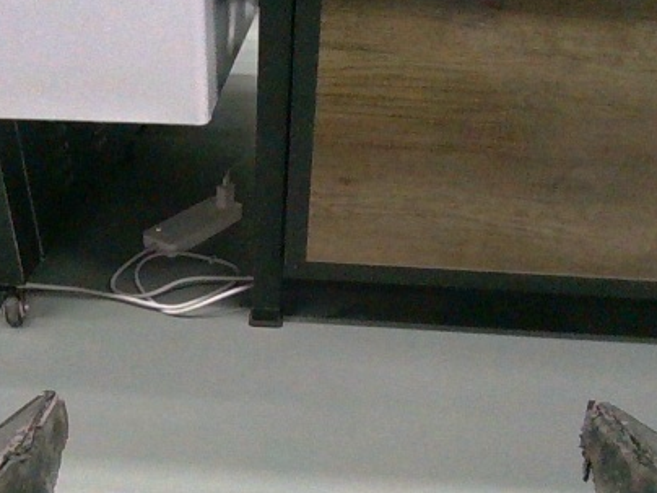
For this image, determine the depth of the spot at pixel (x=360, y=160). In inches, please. About 35.2 inches.
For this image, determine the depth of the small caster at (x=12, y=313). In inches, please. About 37.5 inches.
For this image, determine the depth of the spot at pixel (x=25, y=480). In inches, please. About 3.1 inches.
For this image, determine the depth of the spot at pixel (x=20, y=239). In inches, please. About 37.8 inches.
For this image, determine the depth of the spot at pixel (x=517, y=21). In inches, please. About 32.0 inches.
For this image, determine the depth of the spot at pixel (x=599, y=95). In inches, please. About 33.7 inches.
